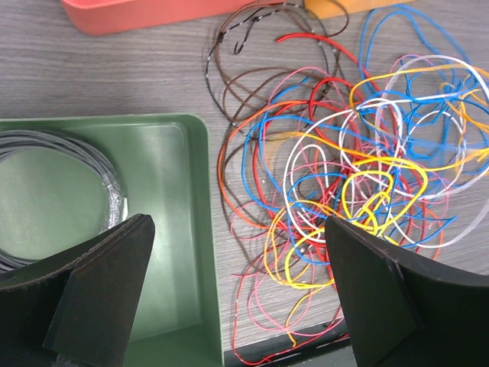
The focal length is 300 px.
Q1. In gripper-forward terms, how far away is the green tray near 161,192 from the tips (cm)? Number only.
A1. 7.6

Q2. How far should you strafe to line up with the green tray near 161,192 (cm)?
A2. left: 6.6

